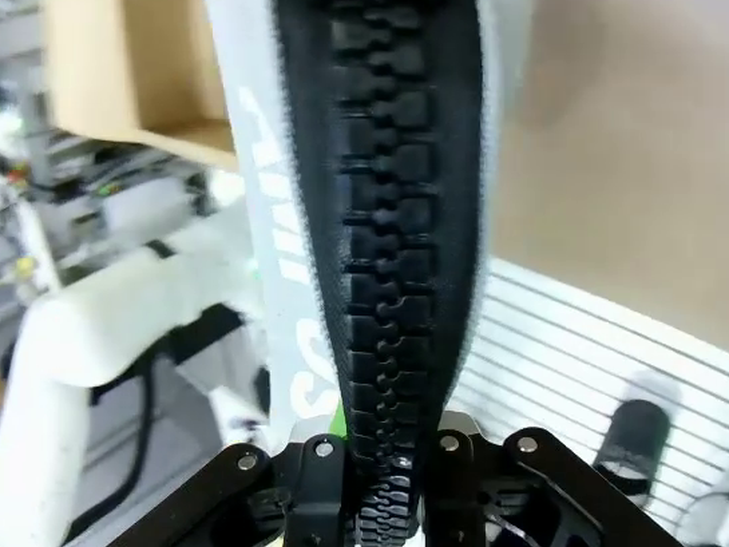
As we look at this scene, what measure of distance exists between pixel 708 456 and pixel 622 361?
161 mm

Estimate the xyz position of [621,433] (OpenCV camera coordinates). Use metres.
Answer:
(0.262, 0.164, 0.432)

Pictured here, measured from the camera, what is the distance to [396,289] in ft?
0.23

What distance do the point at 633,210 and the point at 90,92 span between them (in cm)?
51.1

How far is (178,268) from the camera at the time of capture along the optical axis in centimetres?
56.4

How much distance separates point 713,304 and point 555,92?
0.16 m

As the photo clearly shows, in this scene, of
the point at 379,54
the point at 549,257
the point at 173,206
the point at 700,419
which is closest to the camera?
the point at 379,54

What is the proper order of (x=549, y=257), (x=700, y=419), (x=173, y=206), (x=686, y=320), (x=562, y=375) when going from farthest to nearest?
(x=173, y=206)
(x=562, y=375)
(x=700, y=419)
(x=549, y=257)
(x=686, y=320)

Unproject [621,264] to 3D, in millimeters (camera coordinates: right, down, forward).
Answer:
(165, -6, 284)

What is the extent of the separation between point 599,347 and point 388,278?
0.47 m

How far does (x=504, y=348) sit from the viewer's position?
21.70 inches

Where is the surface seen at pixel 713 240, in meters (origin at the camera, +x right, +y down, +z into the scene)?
(0.206, -0.019, 0.235)

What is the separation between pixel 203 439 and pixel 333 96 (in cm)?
368.1

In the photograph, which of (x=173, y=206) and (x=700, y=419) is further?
(x=173, y=206)

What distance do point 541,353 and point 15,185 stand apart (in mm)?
2213

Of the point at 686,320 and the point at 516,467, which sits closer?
the point at 516,467

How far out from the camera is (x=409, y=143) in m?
0.06

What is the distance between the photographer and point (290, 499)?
0.301ft

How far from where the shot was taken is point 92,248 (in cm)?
200.0

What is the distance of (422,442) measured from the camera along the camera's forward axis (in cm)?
9.2

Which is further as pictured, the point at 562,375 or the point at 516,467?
the point at 562,375

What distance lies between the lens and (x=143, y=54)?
39.7 centimetres

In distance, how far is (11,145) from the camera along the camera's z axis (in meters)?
1.55
